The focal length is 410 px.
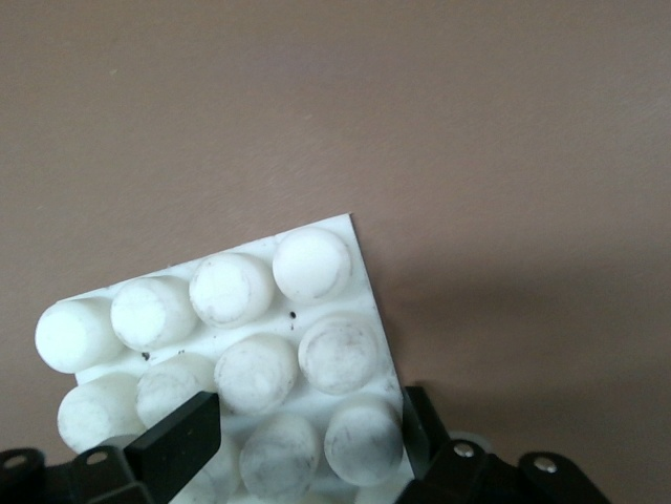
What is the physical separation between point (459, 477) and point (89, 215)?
17.1 cm

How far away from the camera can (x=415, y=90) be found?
0.156m

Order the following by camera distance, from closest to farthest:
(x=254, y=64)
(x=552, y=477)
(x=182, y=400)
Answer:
(x=552, y=477) → (x=182, y=400) → (x=254, y=64)

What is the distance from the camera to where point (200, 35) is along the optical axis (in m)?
0.167

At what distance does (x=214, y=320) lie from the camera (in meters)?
0.144

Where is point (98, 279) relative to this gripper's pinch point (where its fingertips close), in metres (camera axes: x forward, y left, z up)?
(0.008, 0.092, 0.049)

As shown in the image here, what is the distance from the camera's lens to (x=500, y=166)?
0.151 m

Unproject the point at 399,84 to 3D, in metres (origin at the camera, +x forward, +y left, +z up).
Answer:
(0.156, -0.024, 0.065)

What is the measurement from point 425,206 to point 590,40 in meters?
0.085

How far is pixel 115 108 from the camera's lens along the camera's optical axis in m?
0.172

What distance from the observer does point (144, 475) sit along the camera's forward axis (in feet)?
0.337

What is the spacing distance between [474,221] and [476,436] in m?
0.081

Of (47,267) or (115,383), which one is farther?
(47,267)

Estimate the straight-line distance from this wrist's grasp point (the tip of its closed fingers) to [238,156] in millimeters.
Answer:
103

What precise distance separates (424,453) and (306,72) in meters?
0.142

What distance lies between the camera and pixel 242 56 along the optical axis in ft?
0.540

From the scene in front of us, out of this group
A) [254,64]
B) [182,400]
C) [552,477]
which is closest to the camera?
[552,477]

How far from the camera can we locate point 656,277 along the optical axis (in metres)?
0.144

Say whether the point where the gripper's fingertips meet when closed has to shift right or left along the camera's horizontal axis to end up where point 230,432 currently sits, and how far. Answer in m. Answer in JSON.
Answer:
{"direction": "left", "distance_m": 0.031}

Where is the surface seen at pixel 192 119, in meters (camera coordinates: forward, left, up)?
(0.167, 0.060, 0.056)

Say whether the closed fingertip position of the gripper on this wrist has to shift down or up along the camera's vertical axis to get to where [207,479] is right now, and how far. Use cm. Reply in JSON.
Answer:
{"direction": "down", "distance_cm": 2.1}

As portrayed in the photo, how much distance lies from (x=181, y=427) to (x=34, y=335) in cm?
10.1

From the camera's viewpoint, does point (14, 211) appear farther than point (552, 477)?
Yes

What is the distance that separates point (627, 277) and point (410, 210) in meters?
0.082

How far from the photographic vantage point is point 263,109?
0.535ft

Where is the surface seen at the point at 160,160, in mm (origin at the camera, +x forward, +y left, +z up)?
(169, 74, 39)
